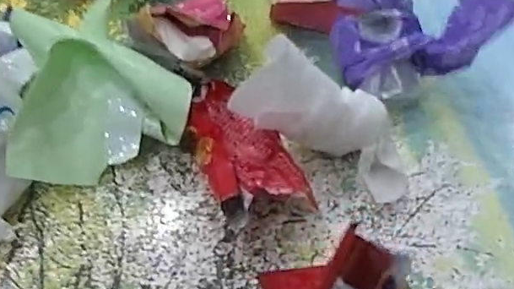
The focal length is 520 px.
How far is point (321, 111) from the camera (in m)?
0.200
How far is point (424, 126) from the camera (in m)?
0.248
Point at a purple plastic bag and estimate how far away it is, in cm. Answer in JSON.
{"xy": [381, 48], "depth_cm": 23.2}
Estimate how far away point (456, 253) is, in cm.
20.0
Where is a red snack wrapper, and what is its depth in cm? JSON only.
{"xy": [246, 163], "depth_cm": 18.9}
